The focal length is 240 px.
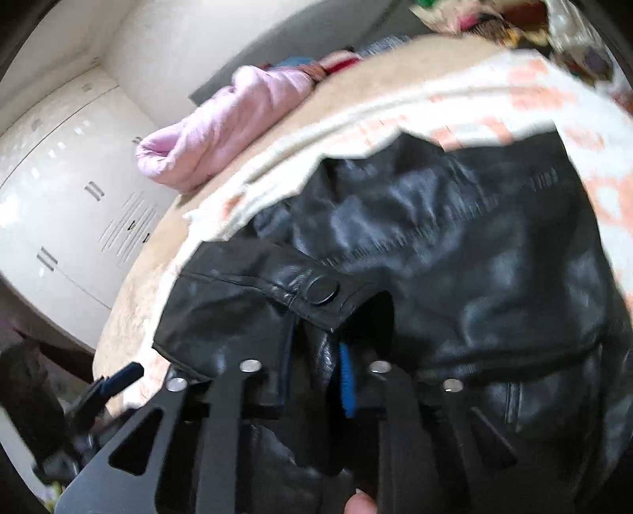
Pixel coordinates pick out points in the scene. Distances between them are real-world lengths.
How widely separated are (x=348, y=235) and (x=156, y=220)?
2454 mm

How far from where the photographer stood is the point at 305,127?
0.646 m

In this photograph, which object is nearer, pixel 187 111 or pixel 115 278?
pixel 115 278

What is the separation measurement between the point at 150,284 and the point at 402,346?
2.422 feet

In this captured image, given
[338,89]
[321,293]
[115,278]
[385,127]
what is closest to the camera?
[321,293]

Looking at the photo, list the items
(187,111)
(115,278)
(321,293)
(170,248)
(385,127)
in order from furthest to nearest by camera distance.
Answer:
(187,111), (115,278), (170,248), (385,127), (321,293)

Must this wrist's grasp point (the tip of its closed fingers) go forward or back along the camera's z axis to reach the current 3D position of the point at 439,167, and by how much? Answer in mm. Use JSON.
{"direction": "forward", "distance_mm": 54}

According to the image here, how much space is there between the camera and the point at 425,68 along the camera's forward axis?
50.3 cm

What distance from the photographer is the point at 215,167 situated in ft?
3.093

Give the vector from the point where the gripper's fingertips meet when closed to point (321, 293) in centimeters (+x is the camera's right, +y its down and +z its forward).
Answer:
(0.1, -2.3, -2.6)

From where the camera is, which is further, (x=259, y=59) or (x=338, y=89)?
(x=259, y=59)

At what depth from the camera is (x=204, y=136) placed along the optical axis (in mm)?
826

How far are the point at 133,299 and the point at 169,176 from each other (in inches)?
21.97

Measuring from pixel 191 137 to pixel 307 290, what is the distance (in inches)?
40.14

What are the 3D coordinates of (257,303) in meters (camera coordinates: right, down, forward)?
(-0.031, 0.023, 0.128)

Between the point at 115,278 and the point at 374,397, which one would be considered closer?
the point at 374,397

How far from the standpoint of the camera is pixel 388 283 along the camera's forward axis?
0.564 feet

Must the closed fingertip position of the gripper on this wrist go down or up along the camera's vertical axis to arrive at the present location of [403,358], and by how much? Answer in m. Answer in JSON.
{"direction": "down", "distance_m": 0.023}

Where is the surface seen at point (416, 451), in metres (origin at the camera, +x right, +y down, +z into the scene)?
(0.024, 0.045, 0.040)

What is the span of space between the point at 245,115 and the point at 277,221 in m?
0.779

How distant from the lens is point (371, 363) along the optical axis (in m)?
0.079

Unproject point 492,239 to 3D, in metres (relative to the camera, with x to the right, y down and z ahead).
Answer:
(0.121, -0.015, 0.133)

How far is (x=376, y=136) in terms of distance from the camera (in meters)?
0.358

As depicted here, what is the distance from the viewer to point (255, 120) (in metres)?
0.860

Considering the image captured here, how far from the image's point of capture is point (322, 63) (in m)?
1.186

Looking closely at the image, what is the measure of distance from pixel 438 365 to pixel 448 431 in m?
0.084

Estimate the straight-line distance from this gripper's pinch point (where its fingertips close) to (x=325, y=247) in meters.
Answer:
0.105
